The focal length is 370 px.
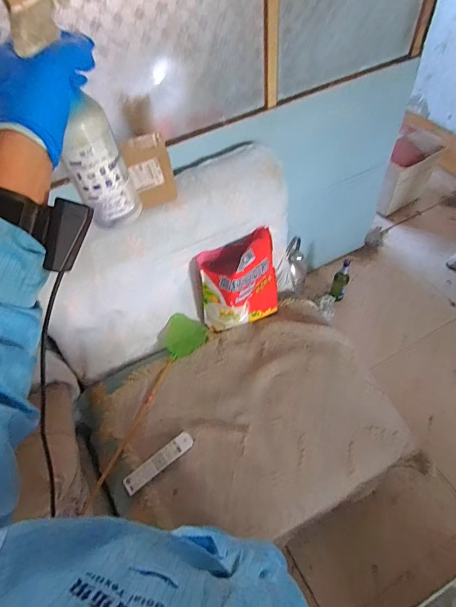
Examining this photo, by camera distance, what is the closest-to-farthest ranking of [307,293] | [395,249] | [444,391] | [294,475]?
[294,475] < [444,391] < [307,293] < [395,249]

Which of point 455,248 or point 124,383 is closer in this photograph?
point 124,383

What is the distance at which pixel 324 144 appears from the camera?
1.434 metres

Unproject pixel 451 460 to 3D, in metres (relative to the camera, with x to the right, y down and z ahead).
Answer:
(0.884, 0.621, 1.458)

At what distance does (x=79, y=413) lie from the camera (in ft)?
3.816

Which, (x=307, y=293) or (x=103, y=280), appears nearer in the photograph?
(x=103, y=280)

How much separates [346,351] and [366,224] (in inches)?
38.99

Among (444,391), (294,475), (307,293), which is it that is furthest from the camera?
(307,293)

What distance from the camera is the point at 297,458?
1.015 metres

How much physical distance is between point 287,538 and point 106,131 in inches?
51.89

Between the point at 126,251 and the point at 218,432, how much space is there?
1.871 feet

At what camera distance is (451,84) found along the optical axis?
2.225m

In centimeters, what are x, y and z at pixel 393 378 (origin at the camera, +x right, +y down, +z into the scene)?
(73.3, 33.1, 163.1)

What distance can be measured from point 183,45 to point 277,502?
120.3 centimetres

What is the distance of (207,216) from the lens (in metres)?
1.040

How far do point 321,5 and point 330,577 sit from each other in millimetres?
1777

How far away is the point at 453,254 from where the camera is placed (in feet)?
6.330

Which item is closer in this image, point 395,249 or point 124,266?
point 124,266

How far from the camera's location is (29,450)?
2.905ft

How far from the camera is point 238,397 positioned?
1.121m

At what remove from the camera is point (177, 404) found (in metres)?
1.105

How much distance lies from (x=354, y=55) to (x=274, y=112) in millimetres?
330

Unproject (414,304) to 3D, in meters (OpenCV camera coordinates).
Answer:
(0.930, 0.005, 1.833)
